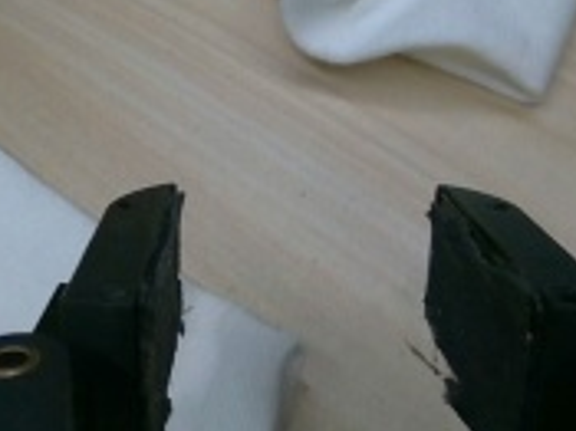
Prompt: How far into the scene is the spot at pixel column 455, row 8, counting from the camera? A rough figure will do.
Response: 18 cm.

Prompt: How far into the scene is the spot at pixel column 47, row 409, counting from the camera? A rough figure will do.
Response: 6 cm.

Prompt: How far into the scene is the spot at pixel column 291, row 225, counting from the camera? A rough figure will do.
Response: 17 cm.

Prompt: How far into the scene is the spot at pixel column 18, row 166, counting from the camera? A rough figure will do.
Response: 18 cm.

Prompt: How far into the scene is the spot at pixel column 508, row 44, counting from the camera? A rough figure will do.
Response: 18 cm.

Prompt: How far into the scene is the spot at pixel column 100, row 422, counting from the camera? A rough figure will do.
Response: 7 cm.

